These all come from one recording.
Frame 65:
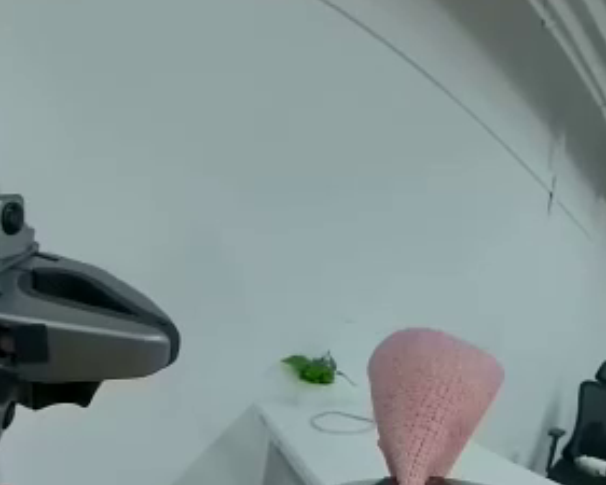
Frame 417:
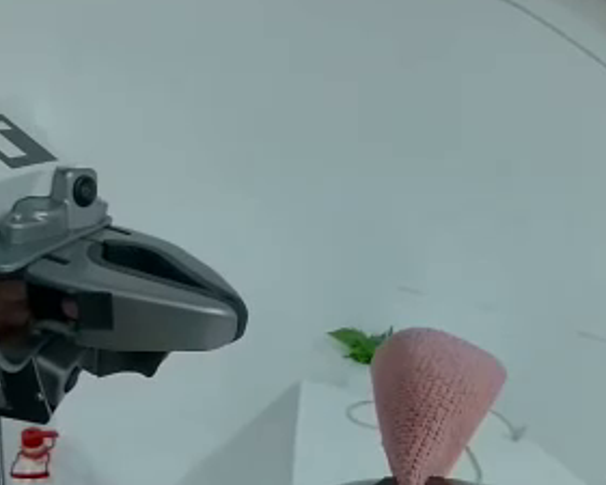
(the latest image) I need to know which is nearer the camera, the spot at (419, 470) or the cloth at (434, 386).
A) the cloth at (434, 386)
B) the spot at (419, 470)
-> B)
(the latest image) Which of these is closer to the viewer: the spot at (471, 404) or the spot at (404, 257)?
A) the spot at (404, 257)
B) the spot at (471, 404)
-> B)
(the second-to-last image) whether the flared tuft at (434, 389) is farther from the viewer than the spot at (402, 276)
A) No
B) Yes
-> A)
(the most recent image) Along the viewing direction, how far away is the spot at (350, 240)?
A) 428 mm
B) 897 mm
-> B)
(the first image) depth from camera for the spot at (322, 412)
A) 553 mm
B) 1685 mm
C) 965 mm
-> C)
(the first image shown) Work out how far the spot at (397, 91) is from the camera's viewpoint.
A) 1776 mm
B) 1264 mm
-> B)
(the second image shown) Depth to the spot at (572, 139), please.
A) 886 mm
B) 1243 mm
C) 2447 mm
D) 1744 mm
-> A)
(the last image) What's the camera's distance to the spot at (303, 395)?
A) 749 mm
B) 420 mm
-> A)
